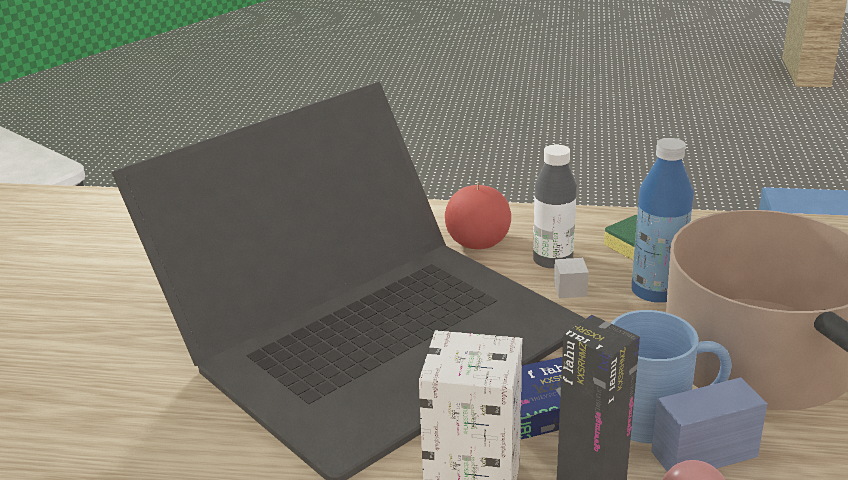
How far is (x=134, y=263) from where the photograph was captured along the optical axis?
4.079 feet

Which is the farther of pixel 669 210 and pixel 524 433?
pixel 669 210

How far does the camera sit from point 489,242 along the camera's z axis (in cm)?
121.6

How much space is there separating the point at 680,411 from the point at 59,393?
61.7 cm

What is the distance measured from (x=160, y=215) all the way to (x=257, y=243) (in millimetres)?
112

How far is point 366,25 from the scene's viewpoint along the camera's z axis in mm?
4272

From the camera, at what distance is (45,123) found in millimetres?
3427

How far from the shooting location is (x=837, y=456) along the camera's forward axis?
90.3cm

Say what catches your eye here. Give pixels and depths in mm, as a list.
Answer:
- block (709, 425): 862 mm

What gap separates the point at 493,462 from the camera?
82.3 cm

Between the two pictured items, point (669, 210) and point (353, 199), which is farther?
point (353, 199)

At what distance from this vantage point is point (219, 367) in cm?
102.9

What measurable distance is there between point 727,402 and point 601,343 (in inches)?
7.87

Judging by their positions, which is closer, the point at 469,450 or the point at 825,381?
the point at 469,450

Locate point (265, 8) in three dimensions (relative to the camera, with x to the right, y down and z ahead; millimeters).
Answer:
(-724, -1058, 4541)

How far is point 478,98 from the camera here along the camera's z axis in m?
3.501

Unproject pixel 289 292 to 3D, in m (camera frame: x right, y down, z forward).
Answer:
(-0.150, 0.058, 1.107)

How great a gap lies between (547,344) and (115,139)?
100.71 inches
